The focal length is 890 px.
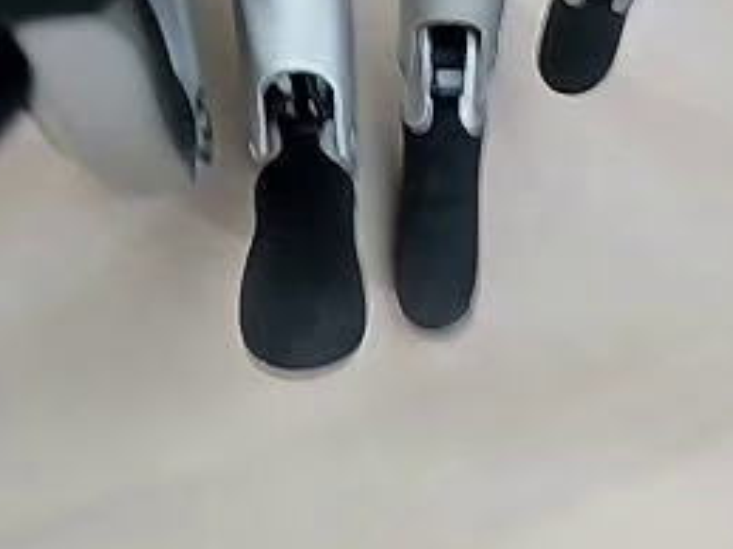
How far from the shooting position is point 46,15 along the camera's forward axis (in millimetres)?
55

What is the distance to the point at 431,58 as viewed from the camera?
0.551ft

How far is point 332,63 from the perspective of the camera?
13.8 cm

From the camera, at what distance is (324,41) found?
5.35 inches

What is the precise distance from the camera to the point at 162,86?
0.091 meters

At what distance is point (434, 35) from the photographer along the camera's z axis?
6.40 inches

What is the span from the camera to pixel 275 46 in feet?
0.440
